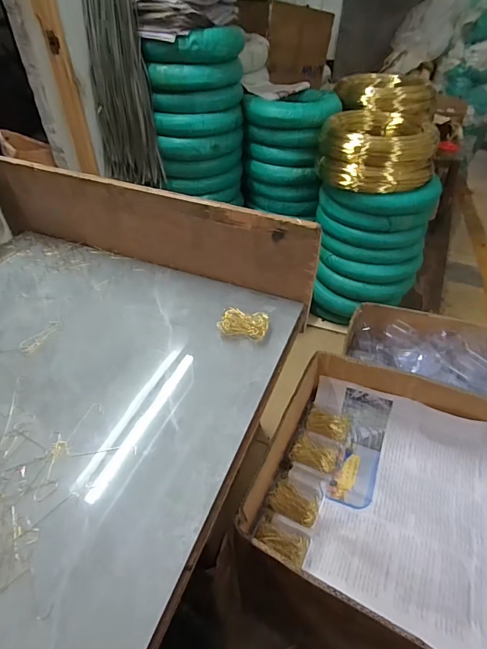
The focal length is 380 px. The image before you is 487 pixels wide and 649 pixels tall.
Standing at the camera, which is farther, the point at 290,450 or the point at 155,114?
the point at 155,114

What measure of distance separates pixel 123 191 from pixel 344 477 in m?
0.589

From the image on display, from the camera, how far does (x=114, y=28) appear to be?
1.327 metres

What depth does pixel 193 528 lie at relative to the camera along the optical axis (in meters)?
0.384

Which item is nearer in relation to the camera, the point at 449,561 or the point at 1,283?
the point at 449,561

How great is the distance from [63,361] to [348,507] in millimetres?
474

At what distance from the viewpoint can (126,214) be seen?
2.190ft

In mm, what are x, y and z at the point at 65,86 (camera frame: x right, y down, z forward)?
(-634, -848, 1370)

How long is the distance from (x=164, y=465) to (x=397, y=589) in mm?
360

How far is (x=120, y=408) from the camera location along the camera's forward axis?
49.4 centimetres

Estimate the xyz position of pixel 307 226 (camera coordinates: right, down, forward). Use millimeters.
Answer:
(93, -141, 553)

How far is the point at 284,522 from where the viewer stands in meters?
0.568

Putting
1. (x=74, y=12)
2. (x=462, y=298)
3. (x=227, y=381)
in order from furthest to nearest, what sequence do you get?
1. (x=462, y=298)
2. (x=74, y=12)
3. (x=227, y=381)

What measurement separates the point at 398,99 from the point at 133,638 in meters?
2.054

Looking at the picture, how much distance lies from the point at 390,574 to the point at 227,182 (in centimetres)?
161.7

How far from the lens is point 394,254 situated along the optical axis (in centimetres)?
156.5

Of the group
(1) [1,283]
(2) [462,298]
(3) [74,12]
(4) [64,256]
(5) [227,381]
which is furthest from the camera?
(2) [462,298]

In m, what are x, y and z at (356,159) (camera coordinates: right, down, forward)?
(0.433, -0.631, 1.471)

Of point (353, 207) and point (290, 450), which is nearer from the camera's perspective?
point (290, 450)

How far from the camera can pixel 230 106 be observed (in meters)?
1.572

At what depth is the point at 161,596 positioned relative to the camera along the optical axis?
13.48 inches

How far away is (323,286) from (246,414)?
4.336 feet

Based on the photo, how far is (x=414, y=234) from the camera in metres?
1.560
